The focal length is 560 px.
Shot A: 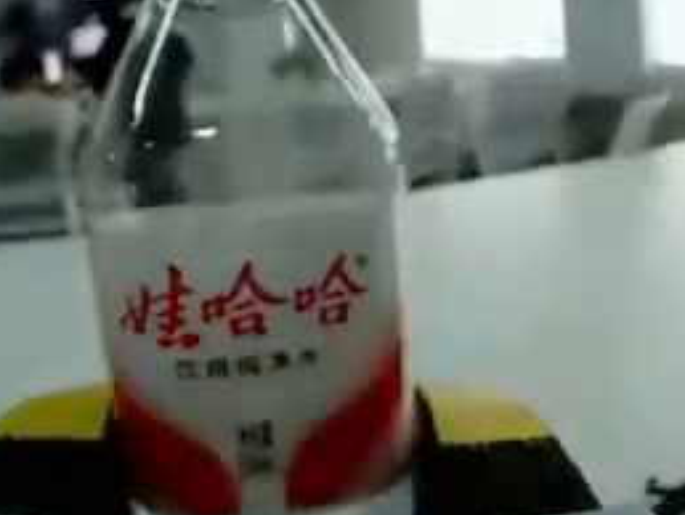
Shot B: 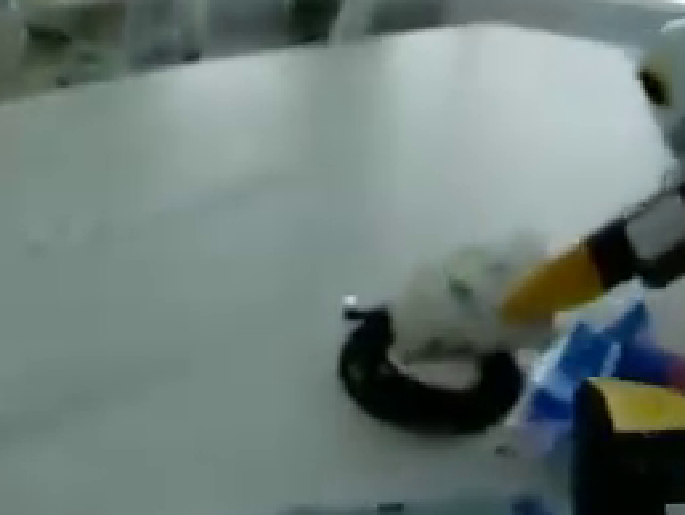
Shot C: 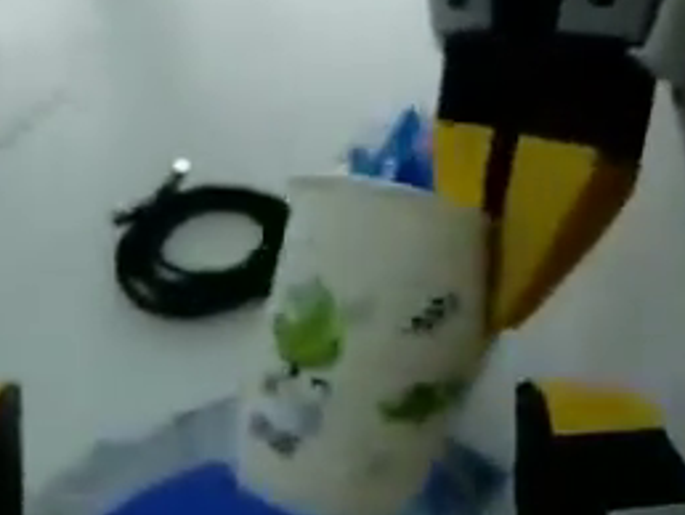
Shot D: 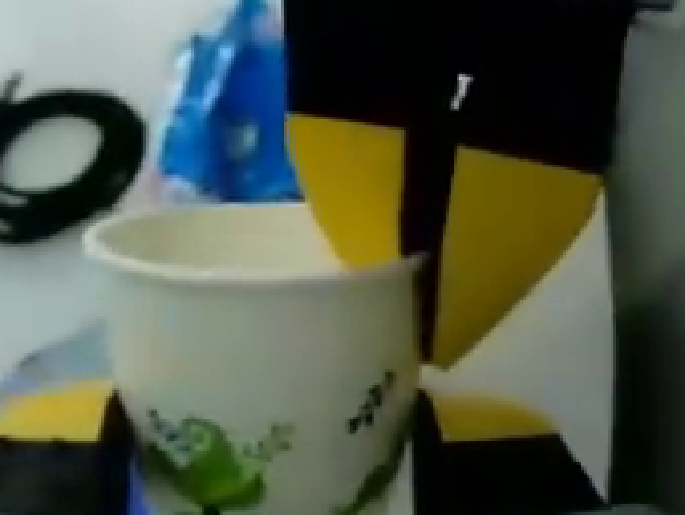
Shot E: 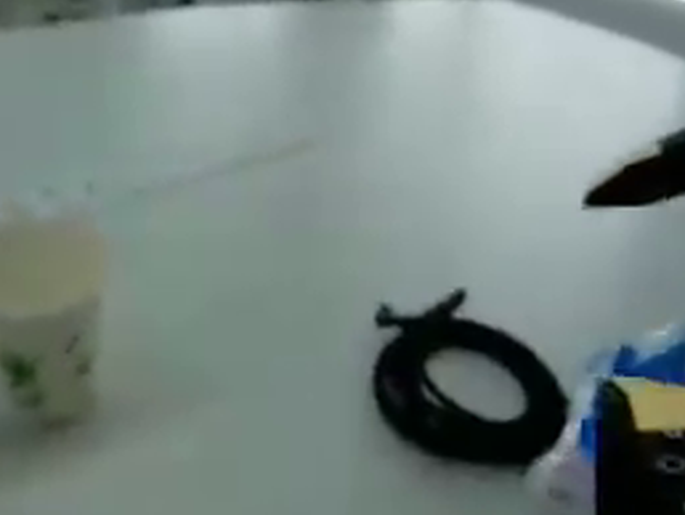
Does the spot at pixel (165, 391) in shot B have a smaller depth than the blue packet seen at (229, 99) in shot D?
no
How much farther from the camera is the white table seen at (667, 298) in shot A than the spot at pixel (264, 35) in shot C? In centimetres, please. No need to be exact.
8 cm
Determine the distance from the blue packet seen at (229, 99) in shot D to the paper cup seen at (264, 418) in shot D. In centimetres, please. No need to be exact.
18 cm
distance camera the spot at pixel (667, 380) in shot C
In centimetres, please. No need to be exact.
22 cm
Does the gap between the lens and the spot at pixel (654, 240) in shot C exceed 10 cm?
yes
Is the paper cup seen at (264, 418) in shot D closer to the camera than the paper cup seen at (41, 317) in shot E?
yes
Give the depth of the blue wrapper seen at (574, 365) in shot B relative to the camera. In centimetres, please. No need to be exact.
33 cm
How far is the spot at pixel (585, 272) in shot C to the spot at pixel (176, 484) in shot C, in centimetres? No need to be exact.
22 cm
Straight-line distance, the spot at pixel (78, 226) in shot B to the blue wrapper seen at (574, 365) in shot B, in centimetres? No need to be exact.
42 cm
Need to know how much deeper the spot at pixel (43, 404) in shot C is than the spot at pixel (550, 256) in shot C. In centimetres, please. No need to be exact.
14 cm
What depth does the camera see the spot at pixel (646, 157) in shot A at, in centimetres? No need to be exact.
134 cm
